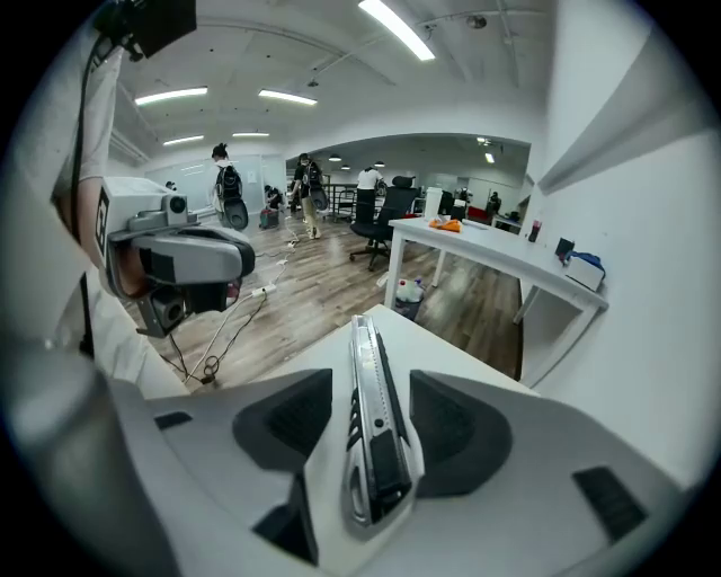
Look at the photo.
the surface at x=456, y=274 distance from viewpoint = 2.01 m
range the surface at x=406, y=301 to the surface at x=268, y=316 = 1.05 m
distance the surface at x=362, y=228 to the surface at x=366, y=231 = 0.09 m
viewer distance to the surface at x=362, y=228 = 1.90 m
distance the surface at x=479, y=338 to the surface at x=295, y=239 = 3.02 m
